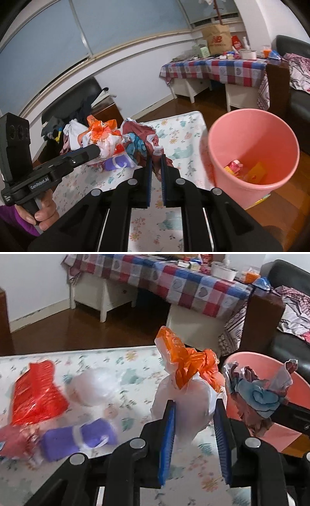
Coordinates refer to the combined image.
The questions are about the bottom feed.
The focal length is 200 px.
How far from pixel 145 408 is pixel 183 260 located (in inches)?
46.59

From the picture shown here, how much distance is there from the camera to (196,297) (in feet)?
3.351

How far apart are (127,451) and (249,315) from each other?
1010 mm

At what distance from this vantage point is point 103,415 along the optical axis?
0.953 ft

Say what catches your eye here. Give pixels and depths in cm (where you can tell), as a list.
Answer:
- pink bucket (302,388): 37.3 cm
- red plastic bag (37,395): 23.0 cm
- white crumpled bag (94,385): 26.7 cm
- reddish wrapper (6,442)
- purple packet (80,437): 22.1 cm
- white plastic bag (183,405): 11.4 cm

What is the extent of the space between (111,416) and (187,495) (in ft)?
0.492

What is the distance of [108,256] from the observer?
1130 mm

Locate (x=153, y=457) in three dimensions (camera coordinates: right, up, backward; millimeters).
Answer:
(-2, -31, -78)

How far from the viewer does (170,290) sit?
1.060 m

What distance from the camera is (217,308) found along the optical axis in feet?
3.298

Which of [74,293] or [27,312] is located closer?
[27,312]

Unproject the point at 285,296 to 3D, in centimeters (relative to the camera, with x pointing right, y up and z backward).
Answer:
(84.6, 54.0, -104.2)

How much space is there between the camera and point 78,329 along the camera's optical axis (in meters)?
1.354

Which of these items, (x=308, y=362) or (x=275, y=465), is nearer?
(x=275, y=465)

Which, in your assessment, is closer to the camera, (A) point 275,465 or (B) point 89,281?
(A) point 275,465

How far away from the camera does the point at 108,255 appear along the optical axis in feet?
3.701

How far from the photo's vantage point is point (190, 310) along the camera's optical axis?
1.117 metres

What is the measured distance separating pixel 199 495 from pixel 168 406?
0.172 meters
